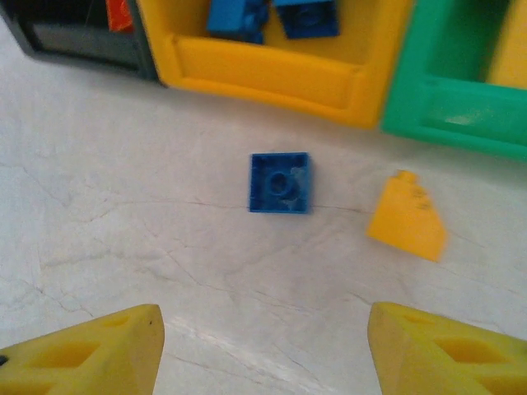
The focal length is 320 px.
Q1. Does the green container at pixel (441,102) sit on the left-hand side of the gripper in this picture? Return JSON.
A1. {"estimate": false}

Q2. Does the yellow-orange container at pixel (333,78) sit on the left-hand side of the gripper in this picture? Return JSON.
A2. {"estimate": false}

Q3. Does the yellow lego at pixel (407,222) sit on the left-hand side of the gripper in this picture? Return JSON.
A3. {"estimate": false}

Q4. How far sideways must you move the gripper to be aligned with the blue brick at pixel (281,176)? Give it in mm. Return JSON. Count left as positive.
A4. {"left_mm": -10}

Q5. Along the direction of approach, how far does the green container at pixel (441,102) lie ahead of the tips? Give it in mm. Return JSON.
A5. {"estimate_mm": 65}

Q6. How far forward must the end effector still travel before its fingertips draw even with the yellow-orange container at pixel (333,78)? Give it in mm. Return JSON.
A6. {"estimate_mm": 83}

